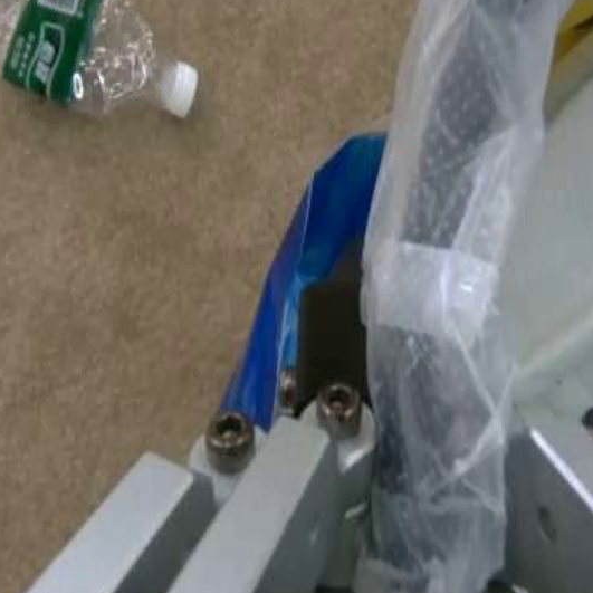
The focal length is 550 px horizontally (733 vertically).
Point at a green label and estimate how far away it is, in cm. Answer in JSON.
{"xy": [54, 31], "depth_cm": 39.5}
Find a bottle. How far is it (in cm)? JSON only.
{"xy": [124, 65], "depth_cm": 40.3}
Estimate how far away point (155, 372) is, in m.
0.384
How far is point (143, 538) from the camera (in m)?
0.071
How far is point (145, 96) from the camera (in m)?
0.419
